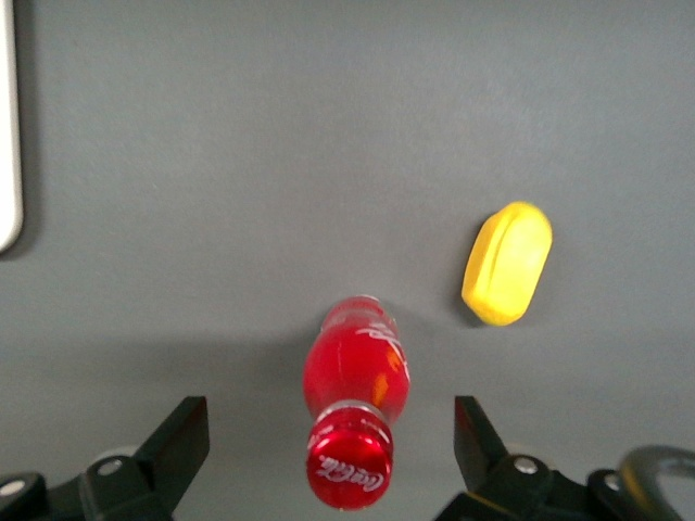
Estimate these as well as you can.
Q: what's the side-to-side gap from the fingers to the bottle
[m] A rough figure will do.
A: right by 0.01 metres
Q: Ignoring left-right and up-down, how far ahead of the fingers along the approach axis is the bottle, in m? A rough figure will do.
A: 0.02 metres
